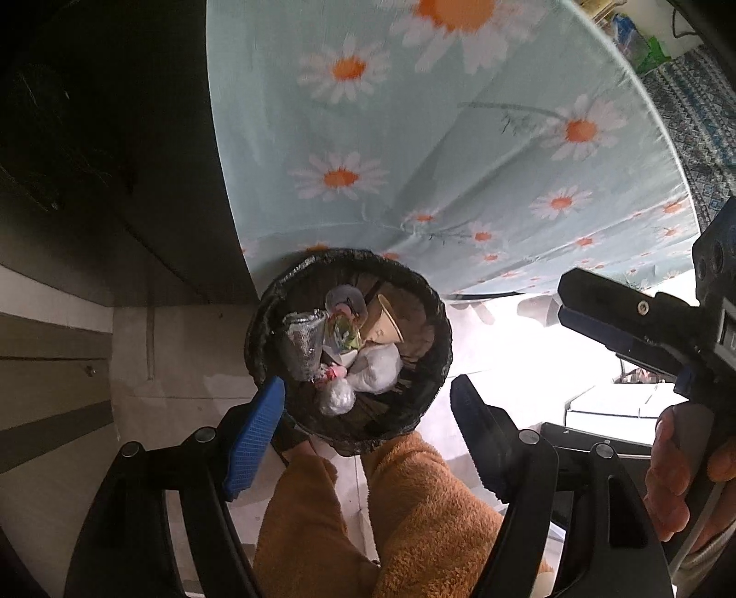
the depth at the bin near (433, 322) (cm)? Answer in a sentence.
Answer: From the lens, the bin near (433, 322) is about 38.3 centimeters away.
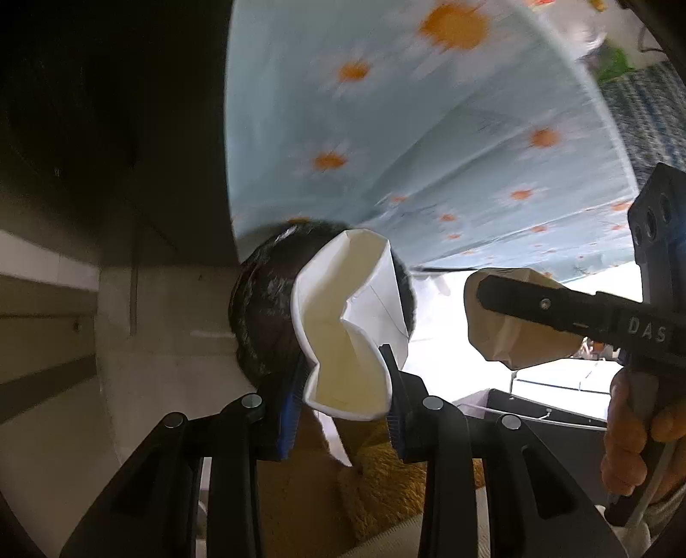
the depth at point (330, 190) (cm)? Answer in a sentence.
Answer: From the lens, point (330, 190) is about 23.4 centimeters away.
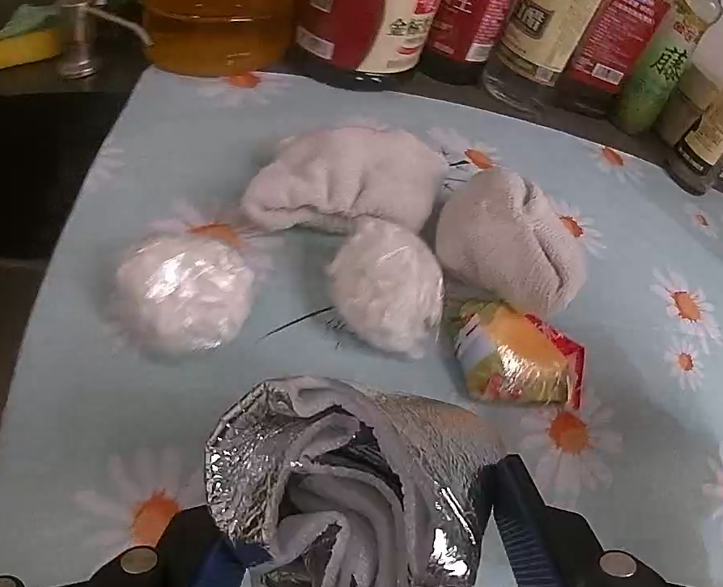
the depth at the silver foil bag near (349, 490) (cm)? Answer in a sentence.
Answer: From the lens, the silver foil bag near (349, 490) is about 8.3 centimeters away.
